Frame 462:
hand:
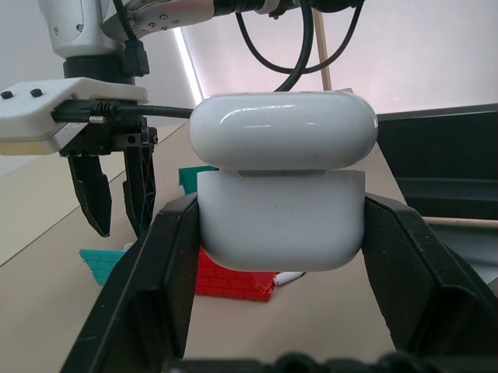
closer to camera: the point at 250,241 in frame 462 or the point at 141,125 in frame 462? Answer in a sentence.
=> The closer one is the point at 250,241 in frame 462.
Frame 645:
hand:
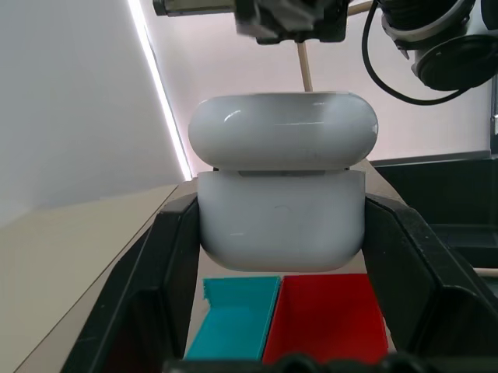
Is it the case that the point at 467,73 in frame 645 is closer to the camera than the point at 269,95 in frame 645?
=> no
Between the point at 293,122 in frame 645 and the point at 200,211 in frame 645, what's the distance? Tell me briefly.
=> ~1.5 inches
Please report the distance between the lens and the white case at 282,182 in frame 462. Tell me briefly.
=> 3.4 inches or so.
